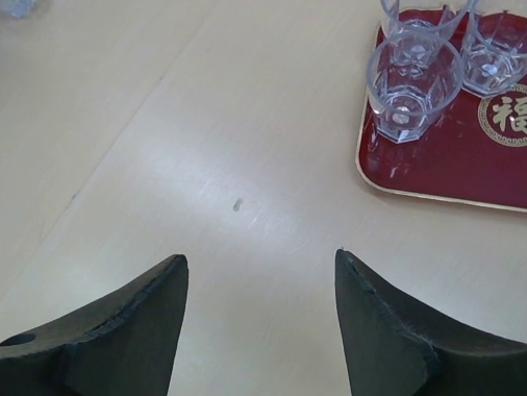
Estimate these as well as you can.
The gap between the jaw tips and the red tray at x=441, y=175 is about 0.23 m.
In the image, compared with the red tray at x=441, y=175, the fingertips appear lower.
